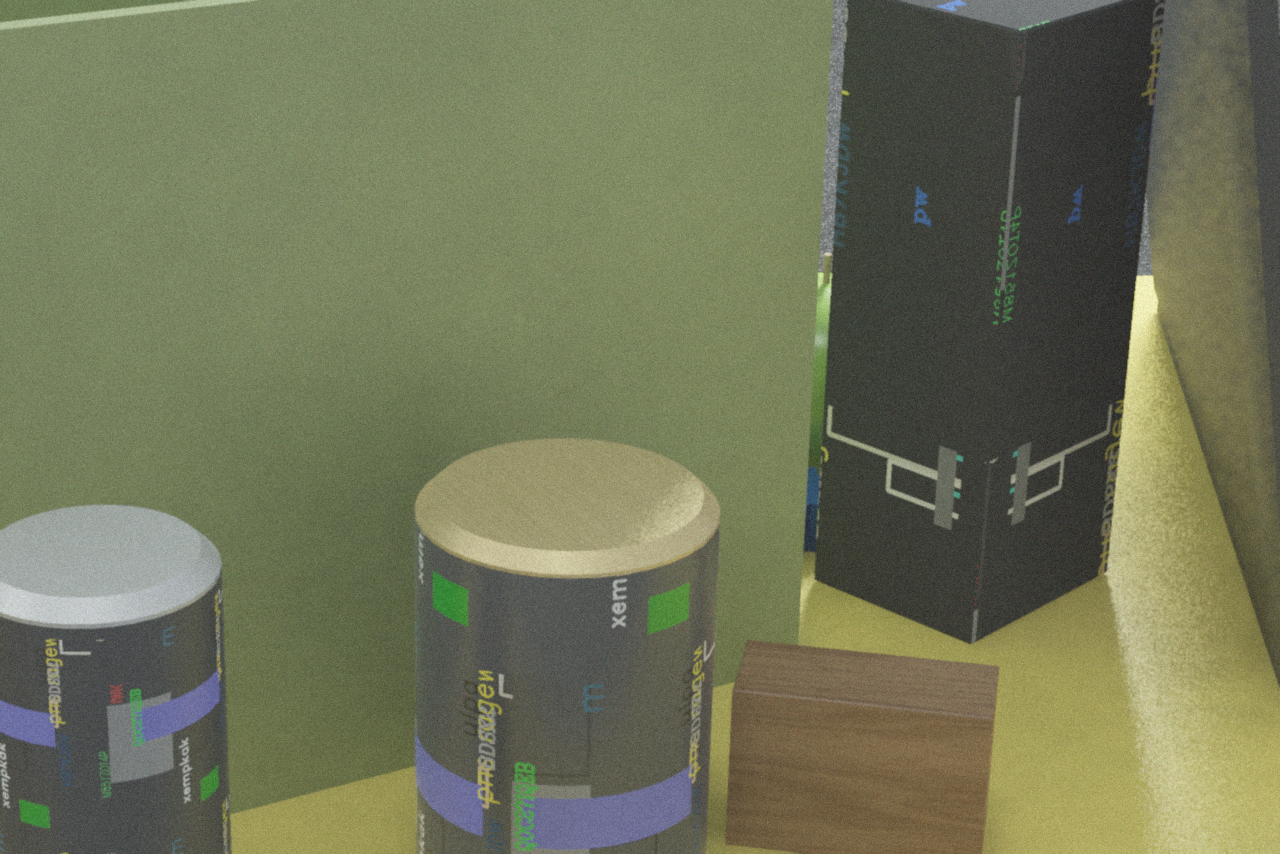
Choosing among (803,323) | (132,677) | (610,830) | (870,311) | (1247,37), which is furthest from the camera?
(870,311)

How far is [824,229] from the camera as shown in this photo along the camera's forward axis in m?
4.05

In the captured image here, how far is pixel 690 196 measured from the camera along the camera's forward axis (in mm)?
757

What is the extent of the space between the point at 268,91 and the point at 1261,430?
30.5 centimetres

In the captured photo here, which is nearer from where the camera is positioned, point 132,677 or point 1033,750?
point 132,677

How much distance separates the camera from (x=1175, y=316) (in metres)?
1.04

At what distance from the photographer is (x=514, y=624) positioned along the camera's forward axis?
65.5 centimetres

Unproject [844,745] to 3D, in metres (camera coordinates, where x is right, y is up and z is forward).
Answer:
(0.053, -0.082, 0.725)

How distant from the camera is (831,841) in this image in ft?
2.42

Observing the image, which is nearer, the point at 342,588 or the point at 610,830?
the point at 610,830

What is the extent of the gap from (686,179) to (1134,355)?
14.61 inches

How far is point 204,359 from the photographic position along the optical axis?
2.290 feet

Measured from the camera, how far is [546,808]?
67.3cm

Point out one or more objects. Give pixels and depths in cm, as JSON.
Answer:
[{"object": "block", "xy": [859, 752], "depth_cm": 72.5}]

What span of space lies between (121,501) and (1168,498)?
1.314 feet

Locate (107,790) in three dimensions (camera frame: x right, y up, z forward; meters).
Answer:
(-0.110, -0.075, 0.583)

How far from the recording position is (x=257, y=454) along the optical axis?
2.347 feet

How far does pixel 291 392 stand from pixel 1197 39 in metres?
0.32
